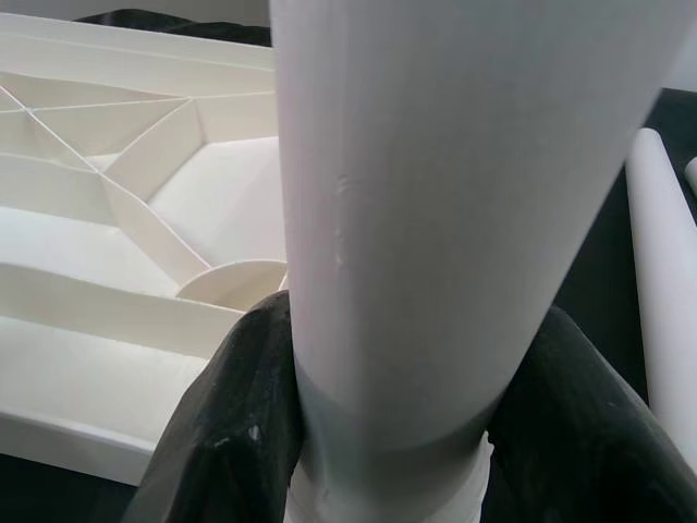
Compute the depth of the spot at pixel x=398, y=465 in camera coordinates.
A: 6.6 cm
B: 3.3 cm
Answer:
A: 6.6 cm
Compared with the spot at pixel x=111, y=107, is the spot at pixel x=278, y=496 closer to the camera?
A: No
B: Yes
Answer:
B: Yes
Tell me how far into the scene the spot at pixel x=333, y=449 sits, measured from the camera.
A: 6.7 cm
B: 14.3 cm
Answer:
A: 6.7 cm
How far away from the viewer does the spot at pixel x=256, y=264 sit?
A: 4.4 cm
B: 15.9 cm
C: 8.4 cm
Answer:
B: 15.9 cm
Give me the range from the camera to the spot at pixel x=34, y=372.
A: 14.9 cm
B: 22.6 cm
Answer:
A: 14.9 cm
